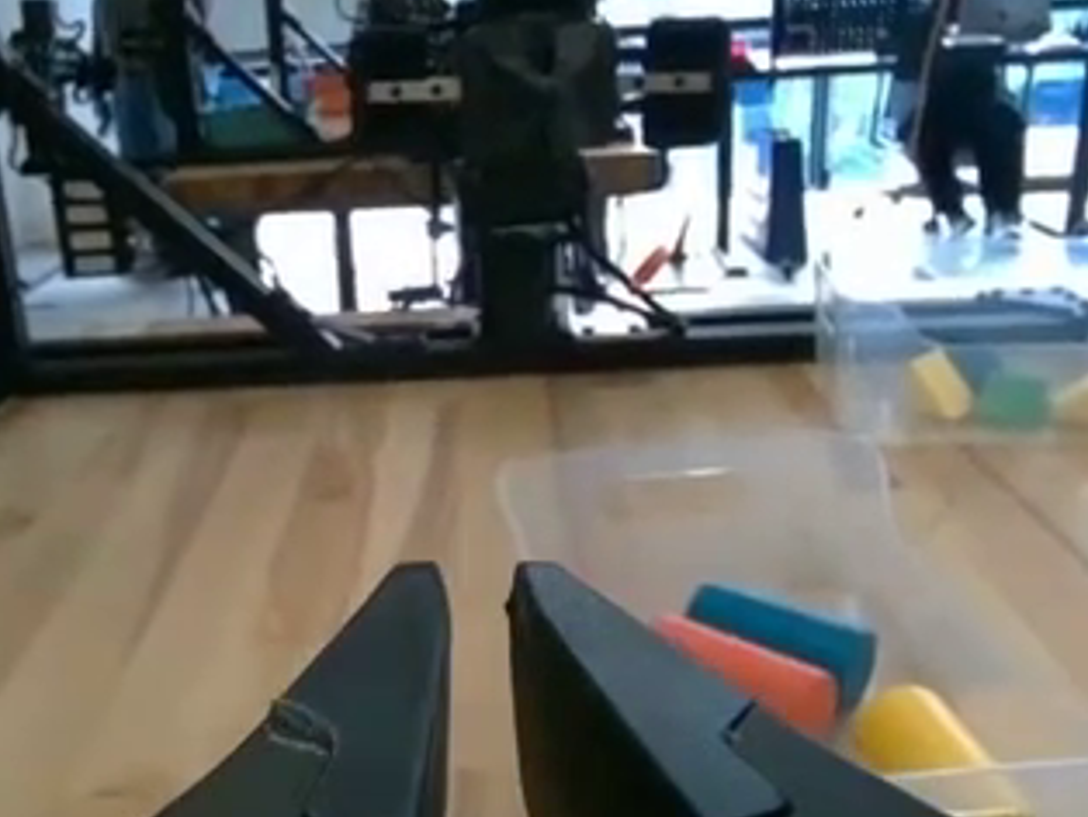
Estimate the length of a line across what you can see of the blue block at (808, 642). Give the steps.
Physical size ≈ 6.2 cm
Edge pixels: (711, 585), (869, 679)
Size in the image = √((869 − 711)² + (679 − 585)²) = 184 px
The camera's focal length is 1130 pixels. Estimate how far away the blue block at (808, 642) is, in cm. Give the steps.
Distance from the camera = focal length × physical size ÷ size in the image = 1130 × 6.2 ÷ 184 = 38.1 cm
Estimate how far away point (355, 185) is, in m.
1.758
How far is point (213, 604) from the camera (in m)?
0.494
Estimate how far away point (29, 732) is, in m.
0.414
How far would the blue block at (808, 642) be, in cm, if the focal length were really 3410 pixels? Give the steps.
Distance from the camera = focal length × physical size ÷ size in the image = 3410 × 6.2 ÷ 184 = 114.9 cm
